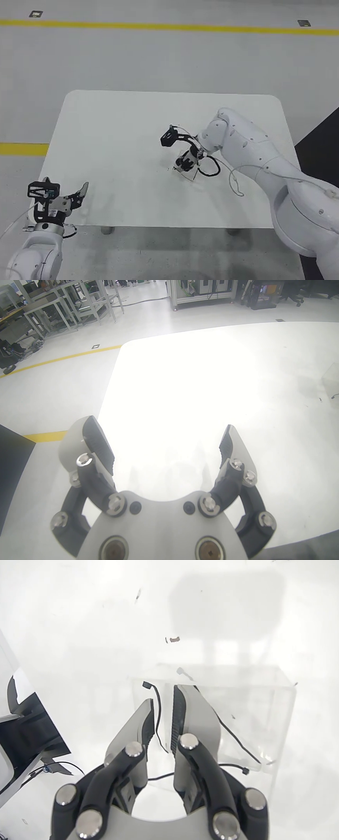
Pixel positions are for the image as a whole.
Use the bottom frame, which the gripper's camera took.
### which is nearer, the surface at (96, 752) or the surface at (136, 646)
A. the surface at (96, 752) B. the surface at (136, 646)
B

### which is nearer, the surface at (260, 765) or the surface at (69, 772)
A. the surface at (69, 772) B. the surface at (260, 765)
B

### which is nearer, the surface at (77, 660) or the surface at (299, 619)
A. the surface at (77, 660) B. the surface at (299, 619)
B

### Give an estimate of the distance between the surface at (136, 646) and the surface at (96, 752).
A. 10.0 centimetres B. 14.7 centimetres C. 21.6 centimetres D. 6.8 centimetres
B

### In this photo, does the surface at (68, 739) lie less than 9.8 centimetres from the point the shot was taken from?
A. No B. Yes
A

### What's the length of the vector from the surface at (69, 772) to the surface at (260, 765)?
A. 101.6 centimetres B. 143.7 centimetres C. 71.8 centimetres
A

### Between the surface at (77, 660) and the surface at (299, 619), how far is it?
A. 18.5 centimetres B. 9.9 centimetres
A

